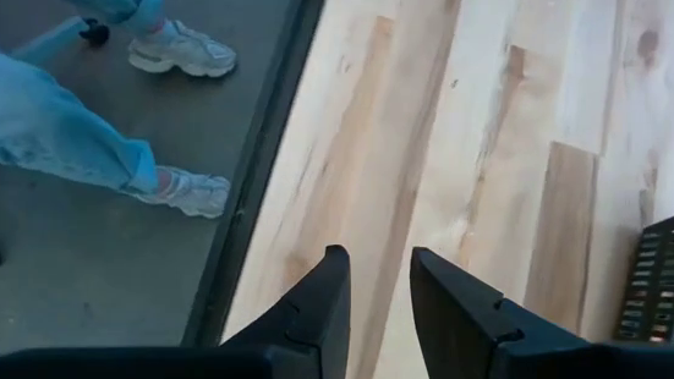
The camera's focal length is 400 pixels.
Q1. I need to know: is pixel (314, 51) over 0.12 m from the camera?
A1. yep

